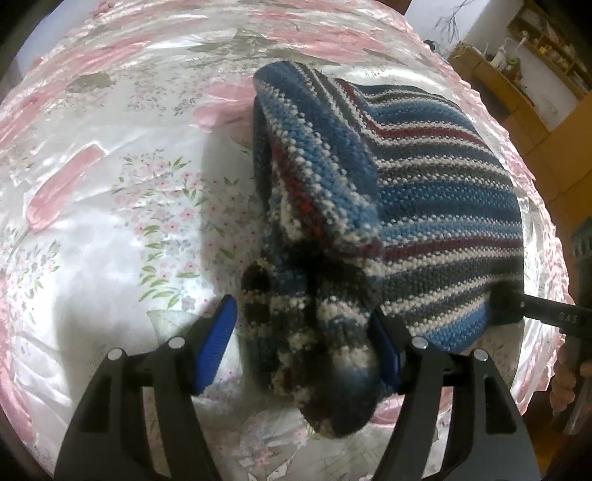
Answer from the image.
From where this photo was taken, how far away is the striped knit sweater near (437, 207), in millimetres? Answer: 124 mm
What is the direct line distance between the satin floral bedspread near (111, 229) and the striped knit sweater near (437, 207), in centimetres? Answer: 21.2 cm
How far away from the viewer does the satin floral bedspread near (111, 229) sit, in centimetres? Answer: 11.3 cm
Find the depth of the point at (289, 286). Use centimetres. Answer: 9.0 cm
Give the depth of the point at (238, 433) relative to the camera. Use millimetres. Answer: 93 mm
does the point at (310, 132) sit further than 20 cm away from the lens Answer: no
